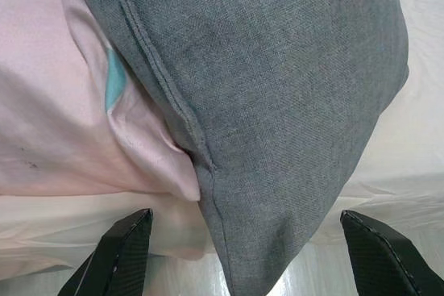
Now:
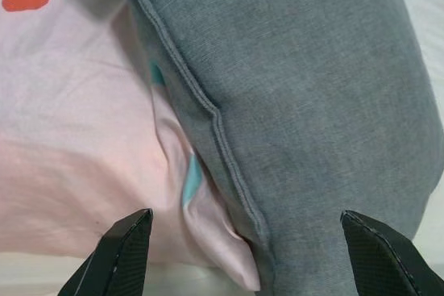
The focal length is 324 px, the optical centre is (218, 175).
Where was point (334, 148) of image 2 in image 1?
[266, 17]
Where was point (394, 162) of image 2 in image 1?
[342, 42]
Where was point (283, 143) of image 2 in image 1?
[202, 12]
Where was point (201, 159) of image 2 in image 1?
[121, 55]
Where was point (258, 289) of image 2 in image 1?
[198, 198]
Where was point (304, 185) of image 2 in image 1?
[233, 66]
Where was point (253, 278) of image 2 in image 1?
[192, 188]
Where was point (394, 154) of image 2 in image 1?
[342, 32]
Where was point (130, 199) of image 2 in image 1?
[51, 116]
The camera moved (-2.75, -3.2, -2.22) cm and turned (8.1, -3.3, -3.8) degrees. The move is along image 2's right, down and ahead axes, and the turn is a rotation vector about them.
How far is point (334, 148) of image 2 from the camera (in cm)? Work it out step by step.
In image 1: (266, 17)
Lens distortion: small
Corrected for the turn = (266, 17) rotated by (-8.1, 3.3, 3.8) degrees = (291, 73)
Disparity in y = 73 − 148 = -75 px
Pixels from centre = 73 − 175 = -102 px
Depth = (focal length × move down − pixels from centre × move ahead) / disparity = (324 × (-3.2) − (-102) × (-2.22)) / (-75) = (-1036.8 − 226.44) / (-75) = -1263.24 / (-75) = 16.8 cm
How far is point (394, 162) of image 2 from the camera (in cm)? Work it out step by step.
In image 1: (342, 42)
Lens distortion: small
Corrected for the turn = (342, 42) rotated by (-8.1, 3.3, 3.8) degrees = (365, 99)
Disparity in y = 99 − 162 = -63 px
Pixels from centre = 99 − 175 = -76 px
Depth = (focal length × move down − pixels from centre × move ahead) / disparity = (324 × (-3.2) − (-76) × (-2.22)) / (-63) = (-1036.8 − 168.72) / (-63) = -1205.52 / (-63) = 19.1 cm
